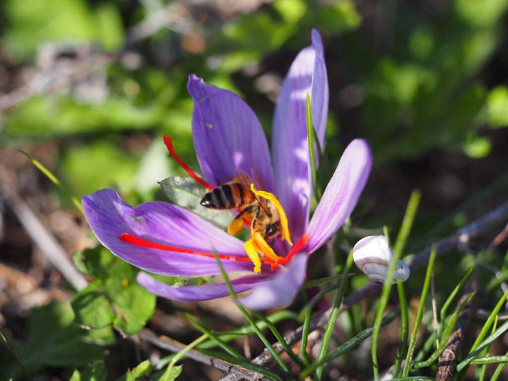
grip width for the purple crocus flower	4 cm
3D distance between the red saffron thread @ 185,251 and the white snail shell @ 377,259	3 cm
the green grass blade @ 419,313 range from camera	10 cm
